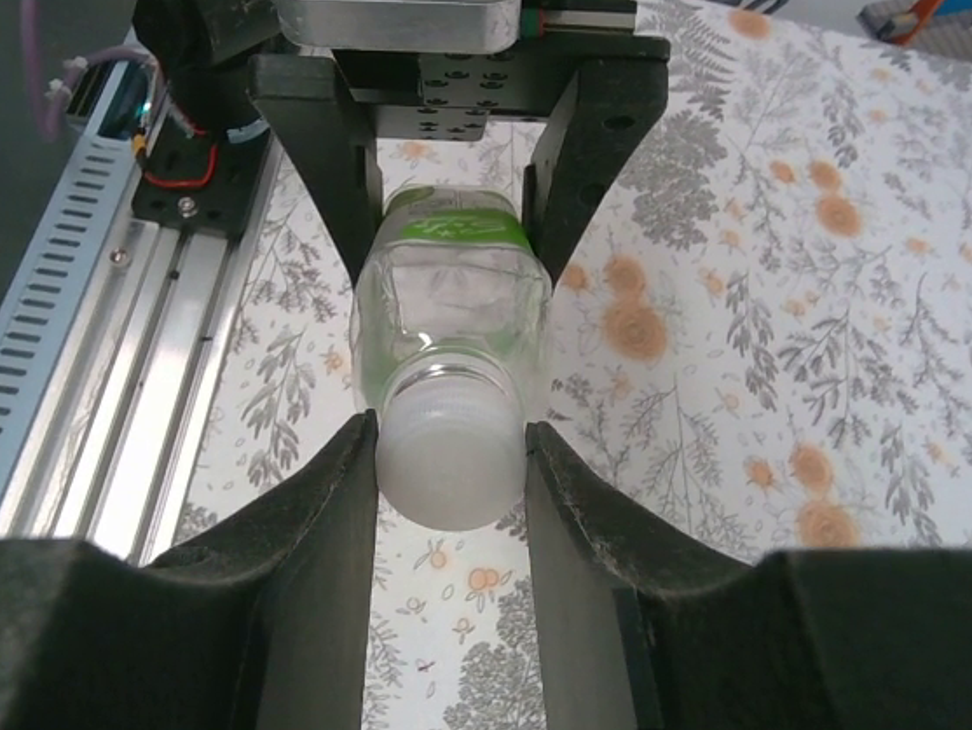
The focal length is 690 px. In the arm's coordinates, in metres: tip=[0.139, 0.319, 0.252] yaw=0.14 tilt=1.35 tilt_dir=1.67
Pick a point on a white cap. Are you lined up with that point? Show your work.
White cap: at (447, 449)
Spot straight below the gripper: (454, 436)
Offset right in the image: about -0.003 m
Offset up in the image: about -0.006 m
Image right, in the arm's axes = (cos(yaw), sin(yaw)) = (cos(0.14), sin(0.14)) = (0.990, 0.140)
Image up, in the arm's axes = (-sin(yaw), cos(yaw)) = (-0.140, 0.990)
Move = offset right * image right + offset up * image up = -0.003 * (0.990, 0.140) + (-0.006) * (-0.140, 0.990) = (-0.002, -0.006) m
Target = tip + move = (0.139, 0.319) + (-0.002, -0.006) = (0.137, 0.313) m
Distance to move = sqrt((-0.002)^2 + (-0.006)^2) = 0.006 m
Lined up (within 0.02 m)? 0.006 < 0.02, so yes
